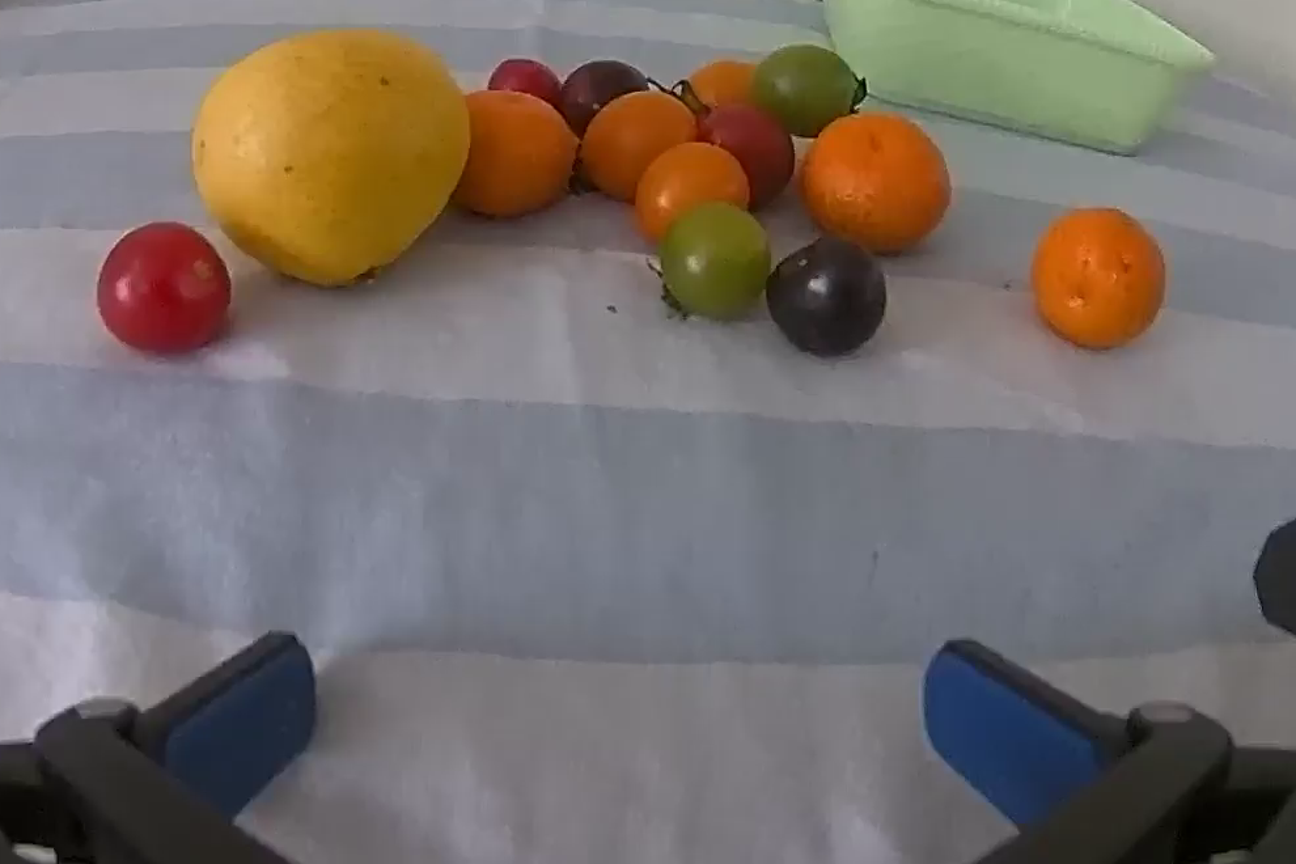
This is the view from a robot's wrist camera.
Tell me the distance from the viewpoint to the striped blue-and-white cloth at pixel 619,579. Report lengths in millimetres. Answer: 174 millimetres.
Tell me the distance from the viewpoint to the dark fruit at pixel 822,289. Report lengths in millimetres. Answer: 217 millimetres.
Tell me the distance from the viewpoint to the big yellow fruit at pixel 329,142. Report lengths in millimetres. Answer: 195 millimetres.
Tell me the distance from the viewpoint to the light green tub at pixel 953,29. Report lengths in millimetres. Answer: 337 millimetres.
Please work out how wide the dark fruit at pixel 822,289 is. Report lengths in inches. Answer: 1.1 inches.
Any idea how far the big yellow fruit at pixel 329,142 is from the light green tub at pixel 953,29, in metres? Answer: 0.251 metres.
